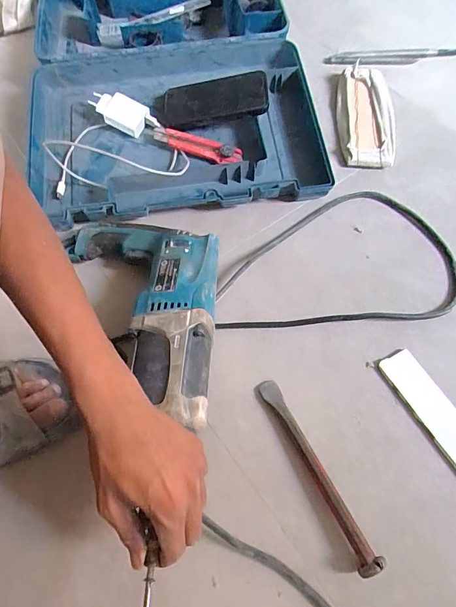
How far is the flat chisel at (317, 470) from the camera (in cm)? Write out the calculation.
Edge pixels: (258, 384), (376, 575)
Real span ≈ 23.4 cm
Apparent span = √((376 − 258)² + (575 − 384)²) = 225 px
Focal length ≈ 380 px
Depth = focal length × real span ÷ apparent span = 380 × 23.4 ÷ 225 = 39.5 cm
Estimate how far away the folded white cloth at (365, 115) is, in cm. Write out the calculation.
Edge pixels: (357, 62), (361, 168)
Real span ≈ 17.8 cm
Apparent span = √((361 − 357)² + (168 − 62)²) = 106 px
Depth = focal length × real span ÷ apparent span = 380 × 17.8 ÷ 106 = 63.8 cm
